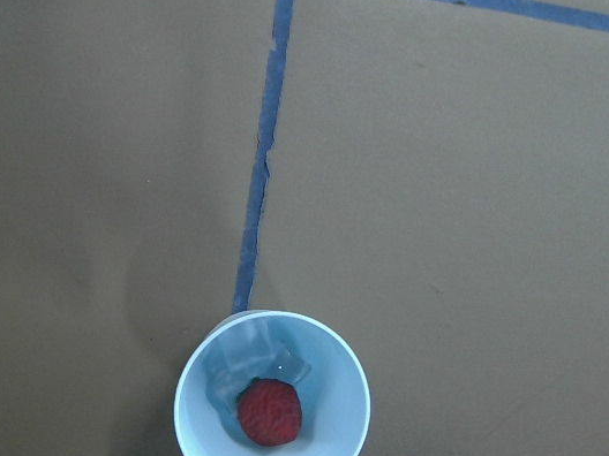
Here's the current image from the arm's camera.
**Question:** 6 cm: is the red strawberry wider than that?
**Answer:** nope

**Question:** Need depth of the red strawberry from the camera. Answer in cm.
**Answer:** 26.3

